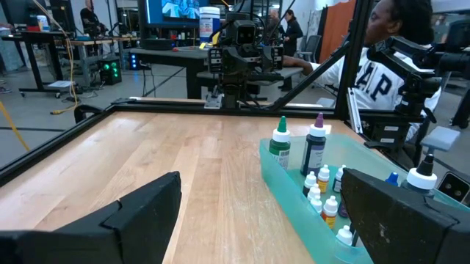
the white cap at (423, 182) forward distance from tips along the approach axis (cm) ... 15
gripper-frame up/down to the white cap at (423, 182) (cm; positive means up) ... -10
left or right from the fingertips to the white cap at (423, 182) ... right
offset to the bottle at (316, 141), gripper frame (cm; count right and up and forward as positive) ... (+12, -10, +28)
